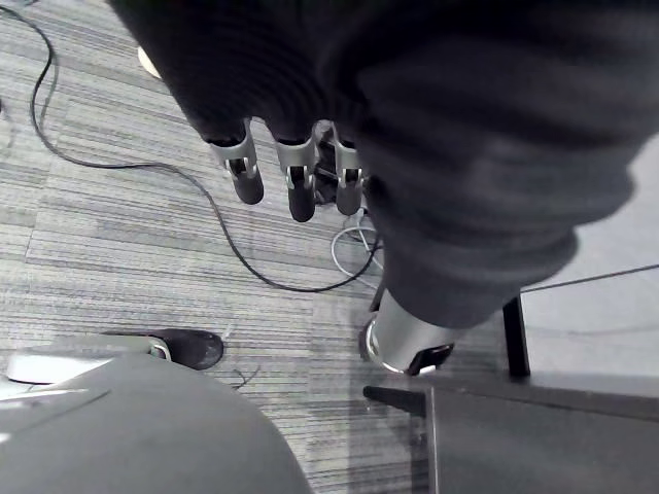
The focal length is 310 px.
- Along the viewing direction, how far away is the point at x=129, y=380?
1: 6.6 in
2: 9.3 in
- 1
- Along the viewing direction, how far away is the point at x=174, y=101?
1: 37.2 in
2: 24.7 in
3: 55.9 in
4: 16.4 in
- 2
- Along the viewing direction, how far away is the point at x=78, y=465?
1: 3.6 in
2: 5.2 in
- 1
